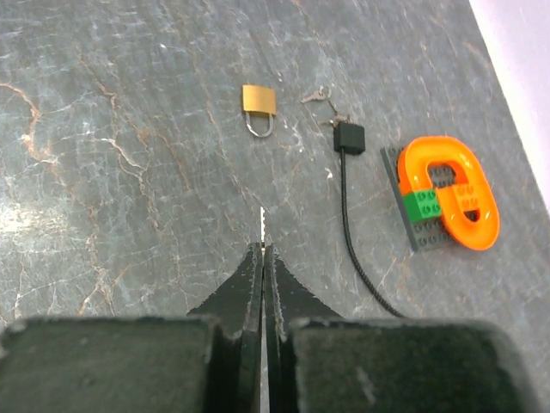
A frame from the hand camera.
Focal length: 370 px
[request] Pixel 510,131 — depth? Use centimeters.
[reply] 58.1cm.
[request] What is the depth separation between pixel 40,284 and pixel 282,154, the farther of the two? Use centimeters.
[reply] 12.4cm.
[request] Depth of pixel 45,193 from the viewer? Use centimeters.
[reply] 29.2cm.
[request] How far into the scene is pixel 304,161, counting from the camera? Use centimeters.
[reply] 40.4cm.
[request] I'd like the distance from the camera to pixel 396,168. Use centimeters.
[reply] 44.2cm.
